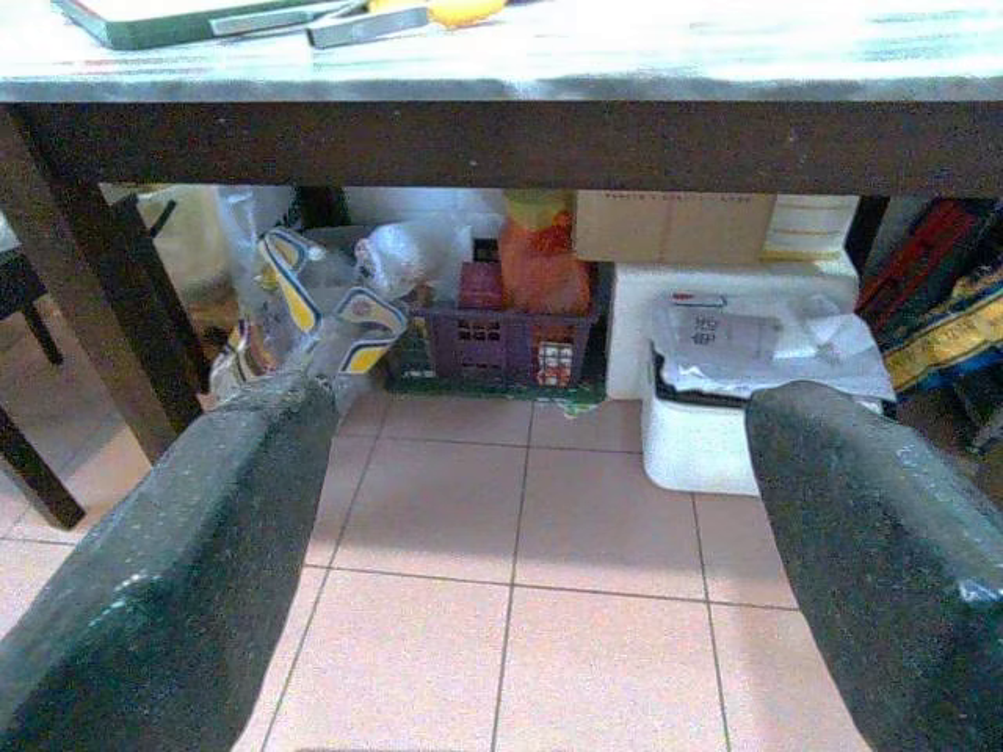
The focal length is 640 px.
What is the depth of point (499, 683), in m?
0.785
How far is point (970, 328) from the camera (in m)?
0.838
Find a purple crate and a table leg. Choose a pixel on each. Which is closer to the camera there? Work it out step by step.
Purple crate: at (503, 348), depth ≈ 111.3 cm
Table leg: at (74, 246), depth ≈ 58.2 cm
Comparison: 58.2 < 111.3
Closer to the camera: table leg
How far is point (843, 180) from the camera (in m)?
0.458
